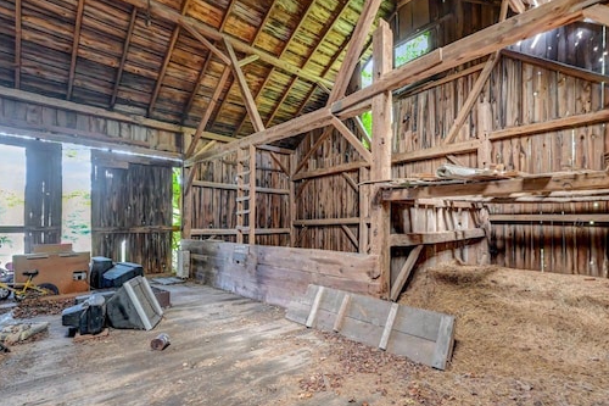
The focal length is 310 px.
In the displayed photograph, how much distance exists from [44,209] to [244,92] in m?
4.88

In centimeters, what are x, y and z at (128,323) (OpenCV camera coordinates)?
(-218, 154, 413)

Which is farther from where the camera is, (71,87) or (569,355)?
(71,87)

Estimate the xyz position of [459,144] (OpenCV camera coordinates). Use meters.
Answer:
(3.28, -1.21, 6.32)

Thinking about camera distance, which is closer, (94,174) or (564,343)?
(564,343)

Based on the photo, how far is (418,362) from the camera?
279 centimetres

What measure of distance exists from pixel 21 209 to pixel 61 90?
2637 millimetres

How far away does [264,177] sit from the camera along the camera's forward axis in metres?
10.1

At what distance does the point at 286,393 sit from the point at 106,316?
2.94m

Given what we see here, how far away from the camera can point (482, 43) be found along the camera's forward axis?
3158 mm

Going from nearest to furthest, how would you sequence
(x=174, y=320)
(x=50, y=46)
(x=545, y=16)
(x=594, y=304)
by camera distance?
(x=545, y=16) → (x=594, y=304) → (x=174, y=320) → (x=50, y=46)

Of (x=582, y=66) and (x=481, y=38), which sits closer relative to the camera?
(x=481, y=38)

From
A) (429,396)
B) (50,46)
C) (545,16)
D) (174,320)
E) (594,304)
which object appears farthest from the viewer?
(50,46)

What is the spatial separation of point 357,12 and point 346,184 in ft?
13.3

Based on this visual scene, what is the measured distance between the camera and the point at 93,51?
708 centimetres

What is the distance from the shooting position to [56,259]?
589 cm

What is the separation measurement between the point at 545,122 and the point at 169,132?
8688 mm

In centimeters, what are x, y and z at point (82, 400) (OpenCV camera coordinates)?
(-167, 152, 250)

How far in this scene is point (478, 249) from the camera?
598 cm

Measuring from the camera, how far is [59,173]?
24.7 ft

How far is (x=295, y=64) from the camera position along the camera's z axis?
8.23m

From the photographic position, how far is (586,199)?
4.24 m

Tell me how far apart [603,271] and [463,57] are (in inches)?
178
